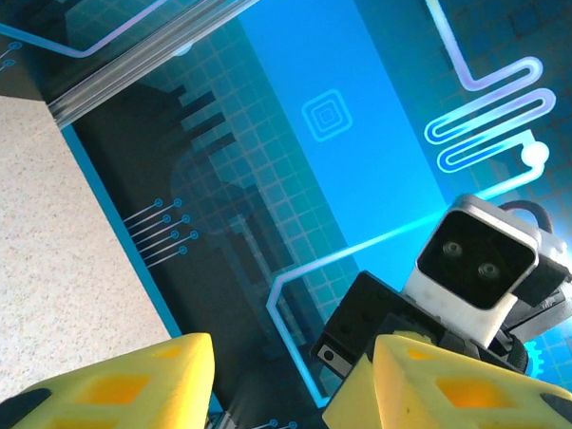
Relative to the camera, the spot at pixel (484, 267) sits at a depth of 0.17 metres.
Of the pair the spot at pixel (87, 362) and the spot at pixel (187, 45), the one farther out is the spot at pixel (187, 45).
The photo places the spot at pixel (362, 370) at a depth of 0.15 metres.
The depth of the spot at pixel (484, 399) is 0.07 metres.
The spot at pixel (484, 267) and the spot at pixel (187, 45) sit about 0.67 metres from each other.
